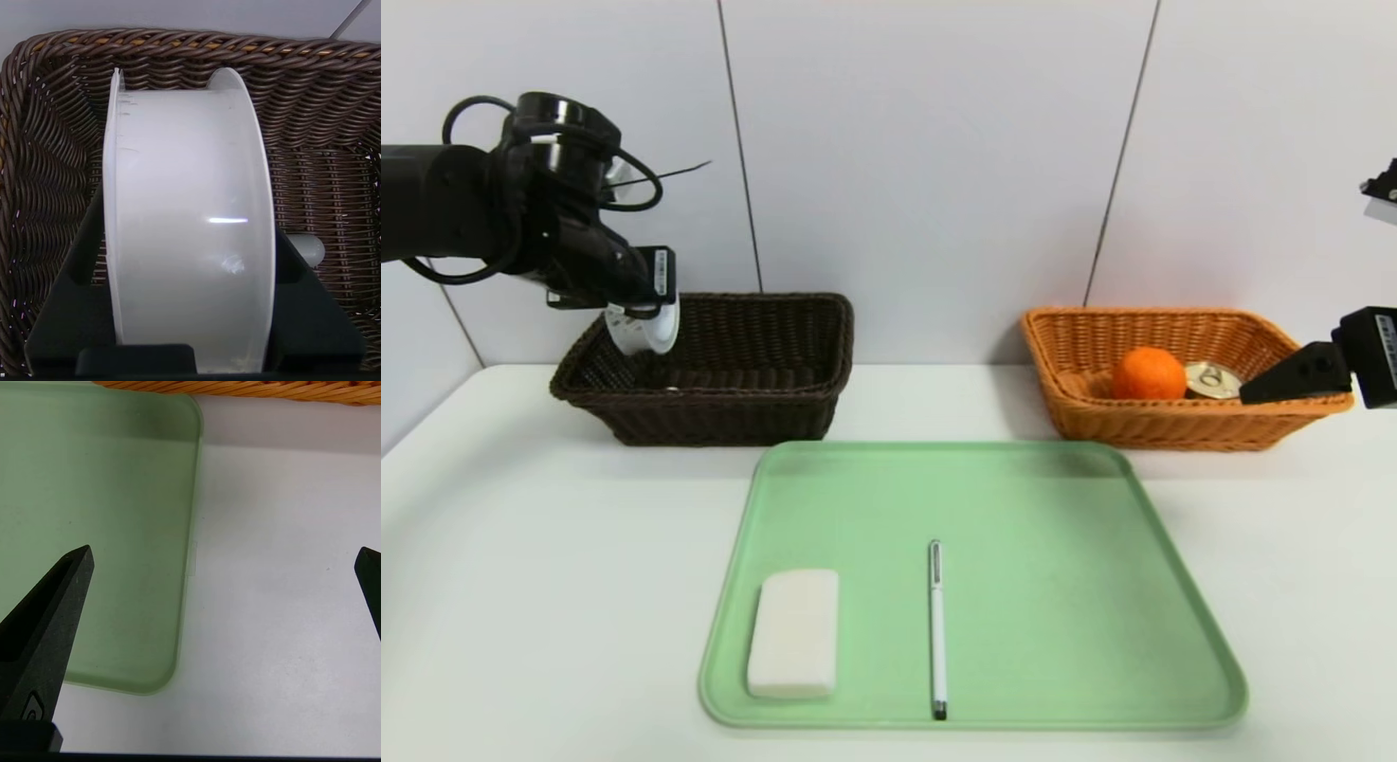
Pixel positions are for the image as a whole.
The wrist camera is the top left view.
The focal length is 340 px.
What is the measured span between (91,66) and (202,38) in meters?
0.069

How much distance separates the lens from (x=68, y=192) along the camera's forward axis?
0.785 ft

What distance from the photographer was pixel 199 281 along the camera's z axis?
0.242ft

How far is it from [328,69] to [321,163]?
4.14 inches

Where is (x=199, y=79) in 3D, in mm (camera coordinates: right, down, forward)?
(5, -71, 221)

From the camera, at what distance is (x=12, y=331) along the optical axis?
158 mm

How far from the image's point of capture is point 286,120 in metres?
0.263

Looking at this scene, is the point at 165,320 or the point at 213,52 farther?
the point at 213,52

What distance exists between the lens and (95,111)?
0.799ft

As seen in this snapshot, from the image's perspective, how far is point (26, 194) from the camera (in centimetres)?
18.6

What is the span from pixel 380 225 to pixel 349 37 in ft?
0.501

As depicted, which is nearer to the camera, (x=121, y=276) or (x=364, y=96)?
(x=121, y=276)

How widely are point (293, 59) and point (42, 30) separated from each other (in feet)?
0.494

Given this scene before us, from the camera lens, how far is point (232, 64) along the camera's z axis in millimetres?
207

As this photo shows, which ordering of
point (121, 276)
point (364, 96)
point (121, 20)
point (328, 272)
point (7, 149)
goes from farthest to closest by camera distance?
1. point (328, 272)
2. point (364, 96)
3. point (121, 20)
4. point (7, 149)
5. point (121, 276)

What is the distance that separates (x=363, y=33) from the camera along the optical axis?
0.677 ft

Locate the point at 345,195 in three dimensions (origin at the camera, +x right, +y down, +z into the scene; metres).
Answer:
(0.123, 0.004, 0.297)
